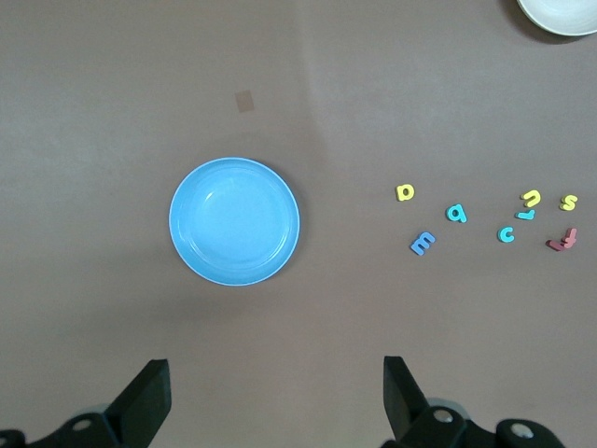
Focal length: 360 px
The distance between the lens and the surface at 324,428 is 637 mm.
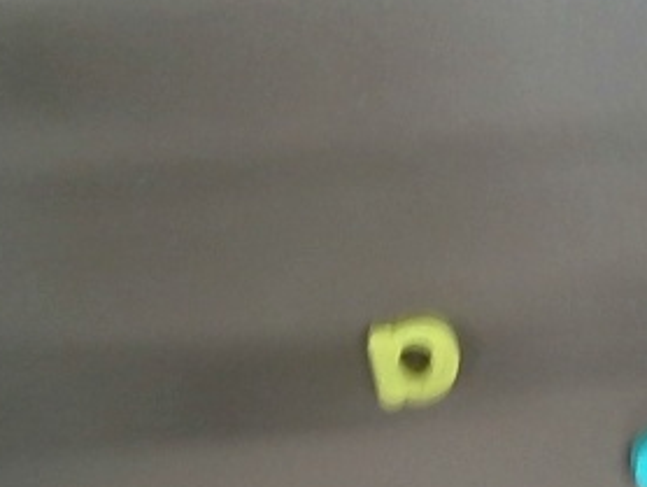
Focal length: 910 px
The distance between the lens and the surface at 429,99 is 243 mm.
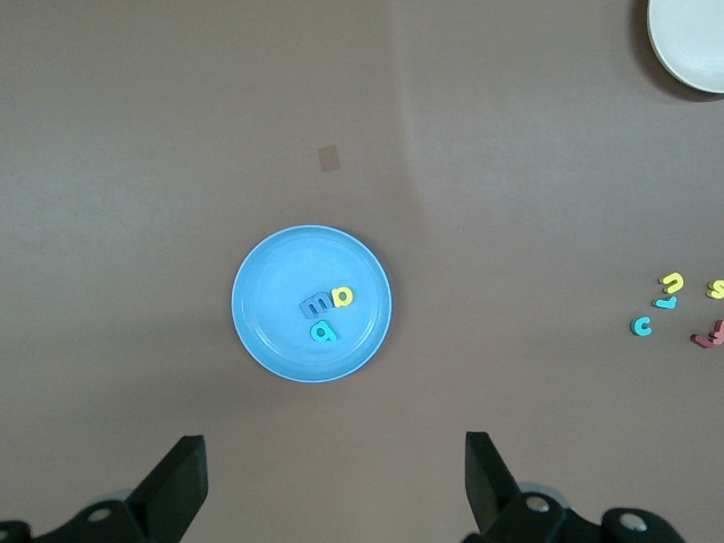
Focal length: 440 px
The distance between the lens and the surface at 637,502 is 603 mm.
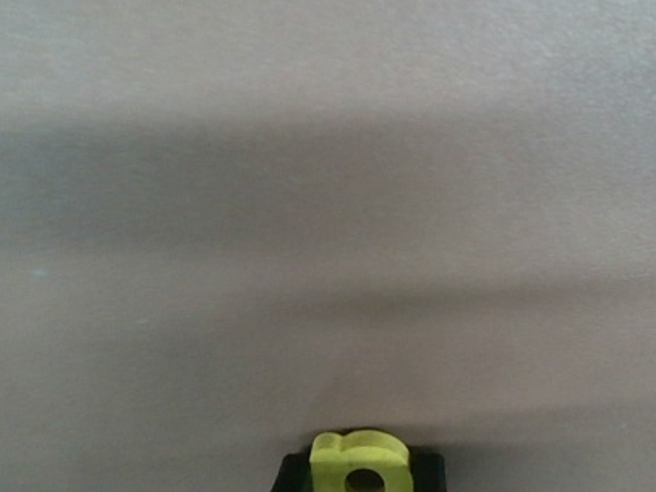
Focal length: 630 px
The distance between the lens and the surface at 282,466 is 157 mm.
